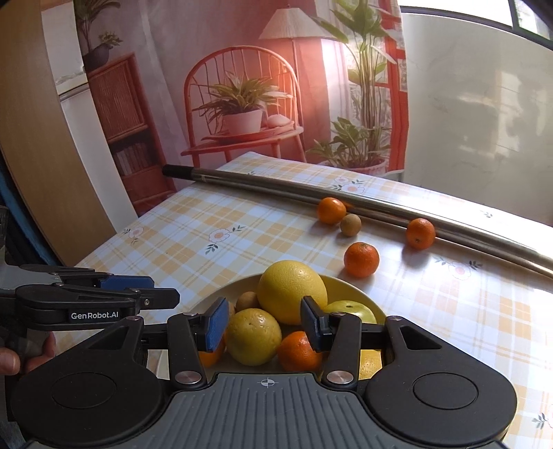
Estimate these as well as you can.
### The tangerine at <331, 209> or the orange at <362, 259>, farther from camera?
tangerine

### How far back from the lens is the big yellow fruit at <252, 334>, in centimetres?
18.1

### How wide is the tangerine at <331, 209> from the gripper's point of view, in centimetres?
3.8

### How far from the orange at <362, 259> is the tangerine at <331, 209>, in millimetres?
99

